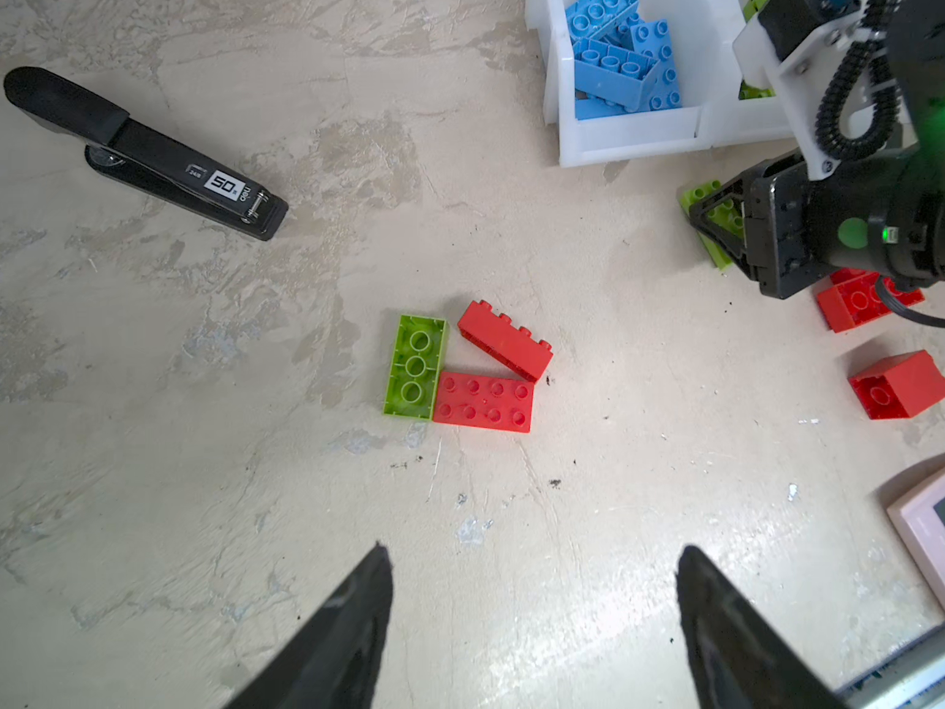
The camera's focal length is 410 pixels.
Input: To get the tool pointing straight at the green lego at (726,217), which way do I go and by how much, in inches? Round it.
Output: right by 6 in, then up by 1 in
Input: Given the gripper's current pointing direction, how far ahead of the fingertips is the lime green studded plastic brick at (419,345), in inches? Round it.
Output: around 7 in
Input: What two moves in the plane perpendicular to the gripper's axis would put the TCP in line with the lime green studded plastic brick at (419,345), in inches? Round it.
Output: left by 3 in, then down by 2 in
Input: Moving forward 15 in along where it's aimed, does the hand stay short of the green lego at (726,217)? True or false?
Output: false
